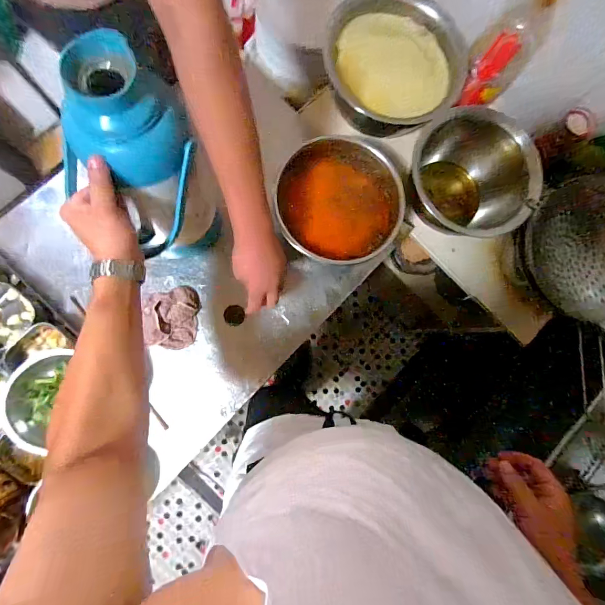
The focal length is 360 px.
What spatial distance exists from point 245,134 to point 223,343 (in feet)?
1.351

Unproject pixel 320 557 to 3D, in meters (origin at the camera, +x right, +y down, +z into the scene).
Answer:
(0.011, 0.162, 0.231)

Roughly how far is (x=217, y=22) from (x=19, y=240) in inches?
23.60

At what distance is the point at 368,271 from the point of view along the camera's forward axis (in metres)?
0.795

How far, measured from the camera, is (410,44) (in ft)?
2.508

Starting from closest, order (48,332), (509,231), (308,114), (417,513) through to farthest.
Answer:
(417,513)
(48,332)
(509,231)
(308,114)

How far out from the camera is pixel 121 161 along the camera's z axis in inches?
18.05

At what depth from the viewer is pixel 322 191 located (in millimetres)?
711

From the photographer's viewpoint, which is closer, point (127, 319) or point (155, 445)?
point (127, 319)

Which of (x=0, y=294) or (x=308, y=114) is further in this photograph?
(x=308, y=114)

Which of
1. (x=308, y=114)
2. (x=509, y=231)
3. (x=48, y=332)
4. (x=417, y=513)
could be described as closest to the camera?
(x=417, y=513)

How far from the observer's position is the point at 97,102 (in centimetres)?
40.6

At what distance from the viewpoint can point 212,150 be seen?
48.5cm

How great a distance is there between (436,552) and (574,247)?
723mm

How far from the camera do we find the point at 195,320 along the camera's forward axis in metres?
0.733

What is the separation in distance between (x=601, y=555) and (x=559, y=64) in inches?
43.77

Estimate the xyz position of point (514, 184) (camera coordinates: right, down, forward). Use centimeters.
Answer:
(45.3, -25.3, 75.0)

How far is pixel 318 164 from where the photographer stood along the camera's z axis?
69.5 centimetres

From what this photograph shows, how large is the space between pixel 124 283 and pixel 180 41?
29.6 cm

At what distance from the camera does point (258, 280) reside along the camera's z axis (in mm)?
601

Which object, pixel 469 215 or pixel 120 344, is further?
pixel 469 215

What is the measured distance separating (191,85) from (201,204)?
26.7 centimetres

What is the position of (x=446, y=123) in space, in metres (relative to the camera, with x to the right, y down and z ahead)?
(0.288, -0.360, 0.703)
